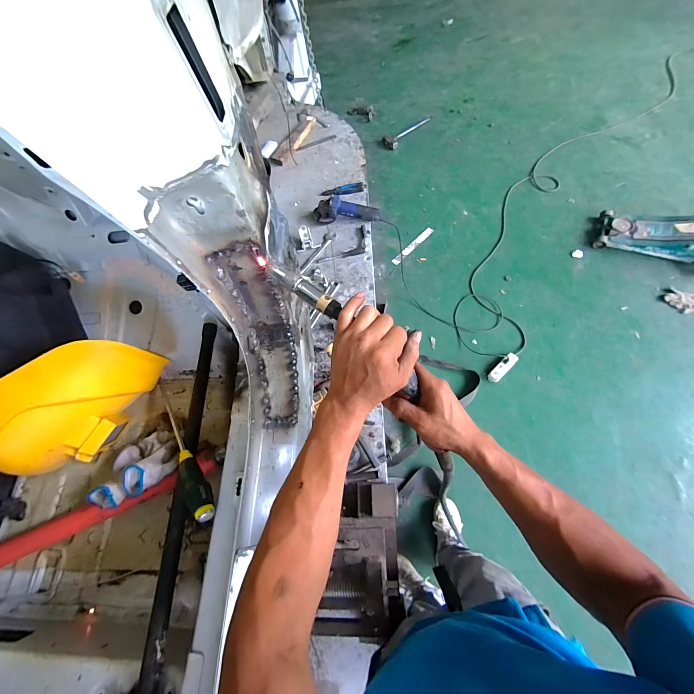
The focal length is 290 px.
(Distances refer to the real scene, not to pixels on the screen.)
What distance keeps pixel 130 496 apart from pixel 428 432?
0.543 metres

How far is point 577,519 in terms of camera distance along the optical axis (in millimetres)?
324

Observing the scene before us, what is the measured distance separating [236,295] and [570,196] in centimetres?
249.8

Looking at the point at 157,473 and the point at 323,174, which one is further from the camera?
the point at 323,174

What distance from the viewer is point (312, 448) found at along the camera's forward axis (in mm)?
323

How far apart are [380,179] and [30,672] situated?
262.7 cm

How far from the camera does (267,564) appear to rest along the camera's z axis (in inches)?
10.65

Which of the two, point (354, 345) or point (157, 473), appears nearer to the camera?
point (354, 345)

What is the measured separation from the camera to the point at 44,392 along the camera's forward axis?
1.531ft

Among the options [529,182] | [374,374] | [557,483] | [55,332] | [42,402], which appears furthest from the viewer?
[529,182]

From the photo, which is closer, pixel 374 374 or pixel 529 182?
pixel 374 374

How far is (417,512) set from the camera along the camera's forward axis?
4.188 feet

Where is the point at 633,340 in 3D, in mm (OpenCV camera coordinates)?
(1437, -34, 1468)

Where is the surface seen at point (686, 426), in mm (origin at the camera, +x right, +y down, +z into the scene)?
(1447, 341, 1244)

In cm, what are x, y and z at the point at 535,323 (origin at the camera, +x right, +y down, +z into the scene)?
(102.7, -13.0, 159.0)

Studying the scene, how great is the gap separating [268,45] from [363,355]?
1.359 meters

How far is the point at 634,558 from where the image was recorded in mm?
299

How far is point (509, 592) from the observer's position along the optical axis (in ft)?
1.795

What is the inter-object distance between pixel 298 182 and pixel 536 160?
1849mm

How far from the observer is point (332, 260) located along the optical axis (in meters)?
1.239

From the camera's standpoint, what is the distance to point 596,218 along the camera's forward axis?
73.09 inches

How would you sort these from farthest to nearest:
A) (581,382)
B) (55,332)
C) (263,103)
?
(581,382) > (263,103) > (55,332)

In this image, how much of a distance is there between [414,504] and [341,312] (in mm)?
1238
